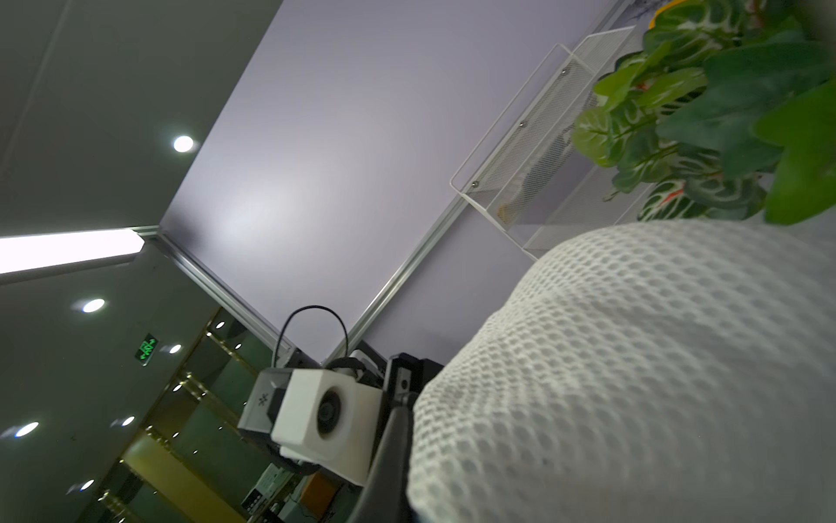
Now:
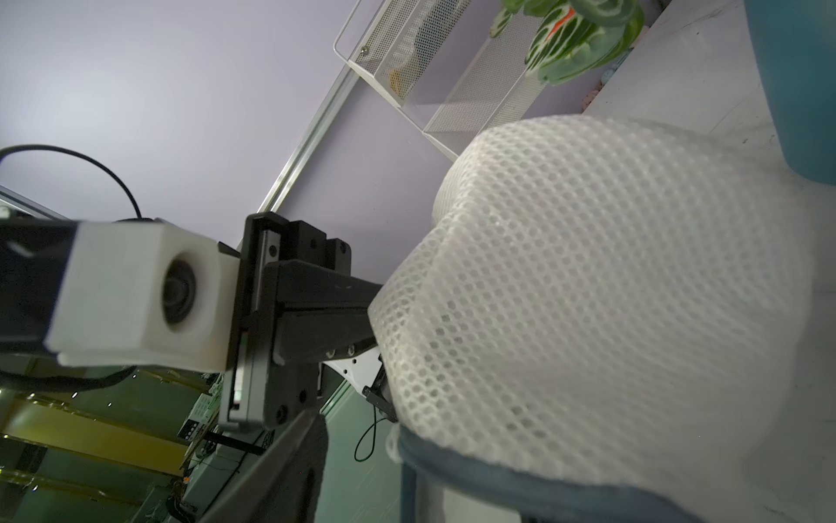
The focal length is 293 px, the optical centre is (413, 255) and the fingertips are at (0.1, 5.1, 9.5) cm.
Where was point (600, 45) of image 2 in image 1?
[721, 216]
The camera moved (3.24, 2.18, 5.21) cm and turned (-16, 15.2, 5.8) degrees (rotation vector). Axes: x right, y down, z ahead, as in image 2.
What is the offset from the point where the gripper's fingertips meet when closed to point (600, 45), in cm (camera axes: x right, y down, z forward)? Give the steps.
Same point in image 1: (721, 216)
Lens distortion: small, but non-square pixels can throw off triangulation
Estimated depth ≈ 19.7 cm
Right of the camera ≈ 12.6 cm
Down from the camera ≈ -13.2 cm
From the fingertips = (right, down, depth) - fingertips = (12.6, -13.2, 19.7) - (0.1, 5.1, 9.5) = (12.5, -18.3, 10.2) cm
Between the fingers? no
